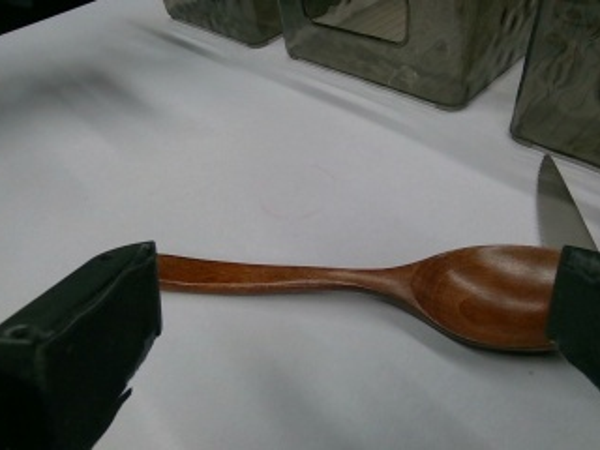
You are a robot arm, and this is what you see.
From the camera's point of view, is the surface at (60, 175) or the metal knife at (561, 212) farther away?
the surface at (60, 175)
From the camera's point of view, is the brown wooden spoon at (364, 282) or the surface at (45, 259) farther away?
the surface at (45, 259)
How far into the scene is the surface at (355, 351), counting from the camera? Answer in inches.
About 5.7 in.
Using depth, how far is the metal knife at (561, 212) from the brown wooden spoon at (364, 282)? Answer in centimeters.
Roughly 9.0 cm in a straight line.
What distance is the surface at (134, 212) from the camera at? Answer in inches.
The surface at (134, 212) sits about 8.6 in away.
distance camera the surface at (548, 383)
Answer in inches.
It's about 4.9 in away.
